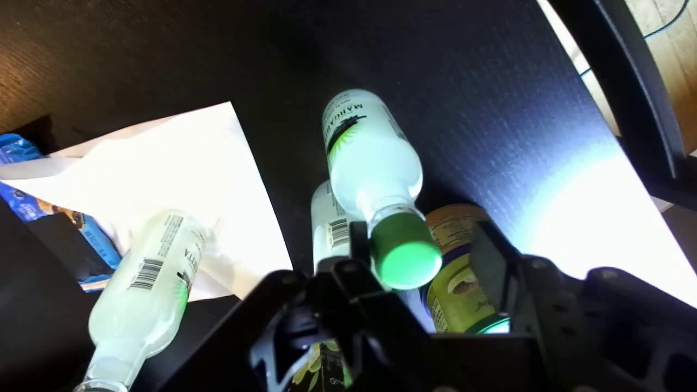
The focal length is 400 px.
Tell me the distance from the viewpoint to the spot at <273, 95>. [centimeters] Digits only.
28

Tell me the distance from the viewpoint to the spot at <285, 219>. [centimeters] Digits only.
33

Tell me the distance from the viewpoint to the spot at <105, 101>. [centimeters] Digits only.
27

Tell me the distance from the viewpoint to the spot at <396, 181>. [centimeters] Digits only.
18

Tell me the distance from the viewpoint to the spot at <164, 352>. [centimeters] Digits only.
39

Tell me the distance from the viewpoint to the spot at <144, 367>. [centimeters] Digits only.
40

